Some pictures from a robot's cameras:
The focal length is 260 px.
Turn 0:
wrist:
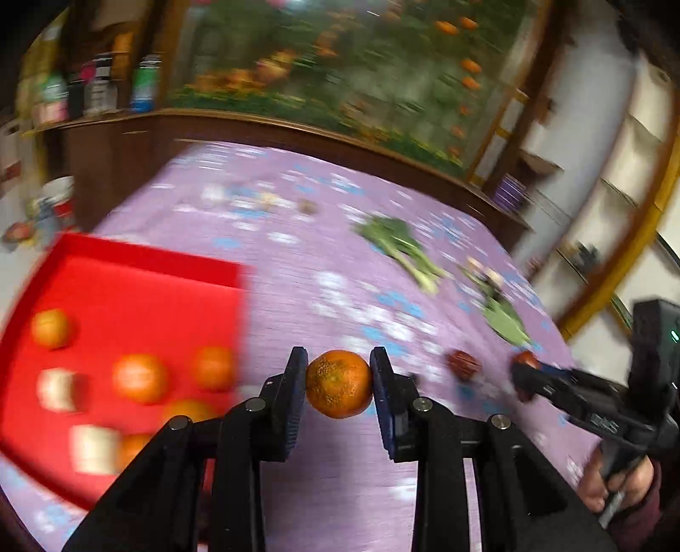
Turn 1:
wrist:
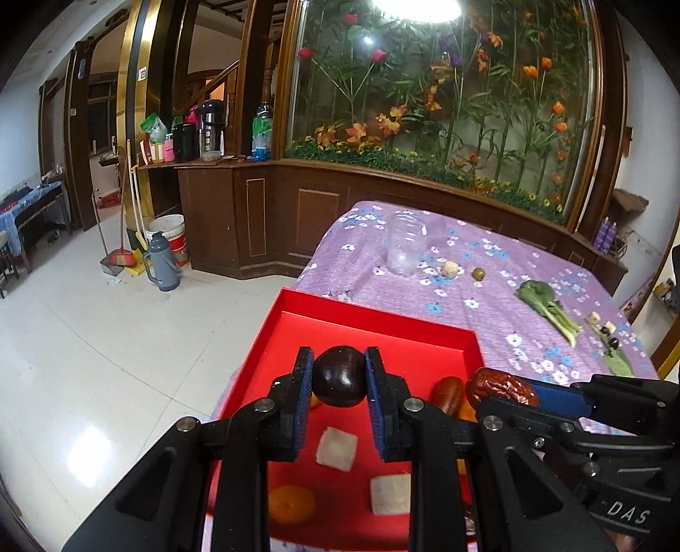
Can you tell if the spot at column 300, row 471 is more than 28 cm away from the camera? No.
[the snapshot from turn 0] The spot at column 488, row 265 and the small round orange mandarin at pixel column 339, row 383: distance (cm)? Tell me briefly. About 56.3 cm, straight-line.
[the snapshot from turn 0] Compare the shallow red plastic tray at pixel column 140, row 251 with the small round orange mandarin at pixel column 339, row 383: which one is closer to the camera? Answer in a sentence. The nearer one is the small round orange mandarin.
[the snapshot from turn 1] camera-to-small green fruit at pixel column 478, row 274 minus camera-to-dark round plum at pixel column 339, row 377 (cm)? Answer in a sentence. It's 33.7 cm farther away.
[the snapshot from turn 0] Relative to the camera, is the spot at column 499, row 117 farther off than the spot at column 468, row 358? Yes.
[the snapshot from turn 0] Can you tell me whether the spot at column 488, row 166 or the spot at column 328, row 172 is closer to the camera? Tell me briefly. Should be the spot at column 328, row 172.
